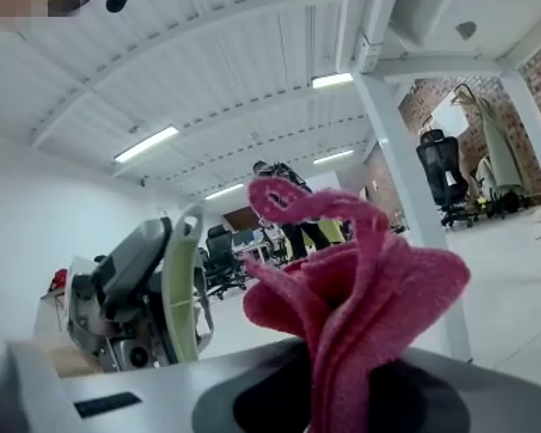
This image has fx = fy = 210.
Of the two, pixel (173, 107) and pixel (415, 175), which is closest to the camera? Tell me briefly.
Pixel (415, 175) is in front.
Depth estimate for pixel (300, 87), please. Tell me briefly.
Around 3.32 m.
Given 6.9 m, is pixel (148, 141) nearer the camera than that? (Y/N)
Y
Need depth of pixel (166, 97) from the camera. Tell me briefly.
The camera is 2.90 m from pixel (166, 97).
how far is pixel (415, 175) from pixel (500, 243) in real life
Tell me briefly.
The distance is about 1.17 m.
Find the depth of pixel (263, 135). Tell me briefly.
I'd say 4.57 m.
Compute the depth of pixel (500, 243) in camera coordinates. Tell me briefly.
Maybe 0.76 m.
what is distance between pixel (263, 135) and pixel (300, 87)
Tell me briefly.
~1.45 m
